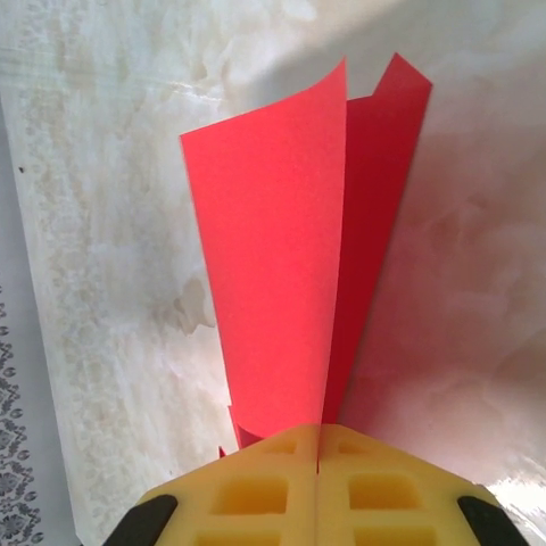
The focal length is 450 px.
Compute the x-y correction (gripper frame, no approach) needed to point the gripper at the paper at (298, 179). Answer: 0.006 metres left, 0.041 metres up
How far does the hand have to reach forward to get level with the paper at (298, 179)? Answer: 0.064 metres
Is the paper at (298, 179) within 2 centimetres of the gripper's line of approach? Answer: No
